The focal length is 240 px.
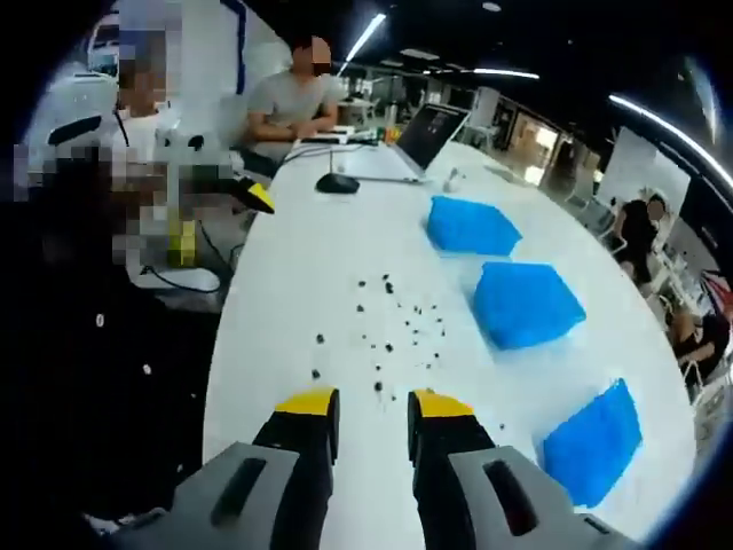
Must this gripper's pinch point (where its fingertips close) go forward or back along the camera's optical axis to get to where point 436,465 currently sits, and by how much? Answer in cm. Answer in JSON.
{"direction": "back", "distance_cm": 7.0}

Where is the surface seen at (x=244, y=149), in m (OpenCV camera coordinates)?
(-0.681, -0.676, 1.028)

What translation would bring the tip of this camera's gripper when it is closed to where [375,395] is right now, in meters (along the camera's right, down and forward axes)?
(-0.009, 0.060, 0.087)

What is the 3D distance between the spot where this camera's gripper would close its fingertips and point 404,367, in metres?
0.123

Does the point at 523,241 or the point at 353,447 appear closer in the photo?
the point at 353,447

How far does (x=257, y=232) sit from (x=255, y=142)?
94.5 cm

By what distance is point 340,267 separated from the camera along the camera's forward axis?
1.115 feet

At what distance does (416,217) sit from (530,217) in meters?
0.439

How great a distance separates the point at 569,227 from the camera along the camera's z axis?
67.1 centimetres

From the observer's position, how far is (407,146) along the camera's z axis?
0.742 metres

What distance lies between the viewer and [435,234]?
0.427 m

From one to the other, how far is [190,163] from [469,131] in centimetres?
488.4

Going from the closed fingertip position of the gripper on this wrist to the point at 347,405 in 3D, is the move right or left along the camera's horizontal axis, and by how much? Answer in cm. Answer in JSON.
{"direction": "left", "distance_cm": 3.5}

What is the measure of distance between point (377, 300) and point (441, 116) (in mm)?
629

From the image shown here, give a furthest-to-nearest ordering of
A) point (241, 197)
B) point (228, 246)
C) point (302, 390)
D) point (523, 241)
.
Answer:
1. point (228, 246)
2. point (523, 241)
3. point (241, 197)
4. point (302, 390)

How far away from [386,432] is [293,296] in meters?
0.192

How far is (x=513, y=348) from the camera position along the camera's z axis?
0.266 metres

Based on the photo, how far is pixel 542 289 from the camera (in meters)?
0.336

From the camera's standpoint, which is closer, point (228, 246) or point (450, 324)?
point (450, 324)

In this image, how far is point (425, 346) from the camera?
0.263 m

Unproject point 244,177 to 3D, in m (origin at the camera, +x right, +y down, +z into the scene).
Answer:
(-0.171, -0.133, 0.271)

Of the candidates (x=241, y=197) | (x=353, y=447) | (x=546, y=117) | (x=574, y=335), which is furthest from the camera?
(x=546, y=117)

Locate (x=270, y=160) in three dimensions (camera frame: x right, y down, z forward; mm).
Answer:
(-476, -541, 969)

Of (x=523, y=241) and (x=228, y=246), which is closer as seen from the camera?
(x=523, y=241)

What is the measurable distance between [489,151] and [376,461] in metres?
4.933

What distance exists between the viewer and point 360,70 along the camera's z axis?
3664mm

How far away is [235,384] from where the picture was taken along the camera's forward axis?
0.644 ft
